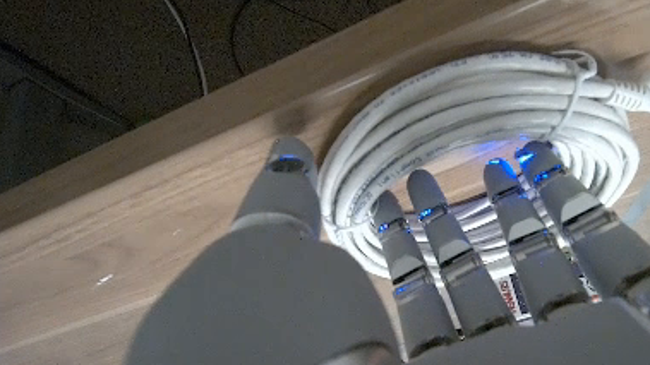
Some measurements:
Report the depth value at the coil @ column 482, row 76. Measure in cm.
13.3 cm
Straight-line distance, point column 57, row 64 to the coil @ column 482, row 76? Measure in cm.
135.0 cm
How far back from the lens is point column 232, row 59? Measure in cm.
124.7 cm
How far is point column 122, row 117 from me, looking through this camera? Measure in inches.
55.2 in
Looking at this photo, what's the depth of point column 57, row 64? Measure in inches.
48.3 in
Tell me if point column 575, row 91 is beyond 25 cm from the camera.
no
